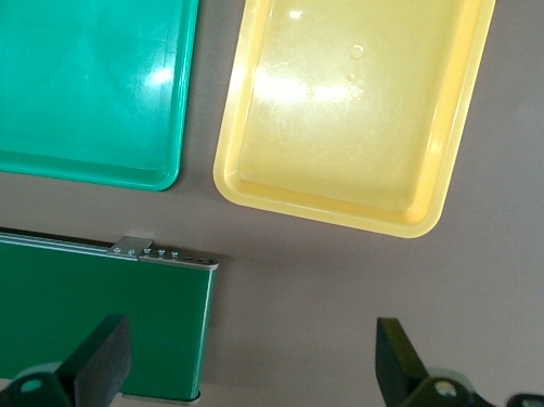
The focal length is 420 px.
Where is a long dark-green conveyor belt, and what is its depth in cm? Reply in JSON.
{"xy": [44, 314], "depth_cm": 43.6}
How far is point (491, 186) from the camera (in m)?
0.507
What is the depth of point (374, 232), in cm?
50.9
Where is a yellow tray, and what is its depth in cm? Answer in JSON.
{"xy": [352, 87], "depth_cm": 48.6}
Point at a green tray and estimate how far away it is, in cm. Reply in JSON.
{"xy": [70, 42], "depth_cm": 47.1}
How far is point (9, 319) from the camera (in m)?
0.435
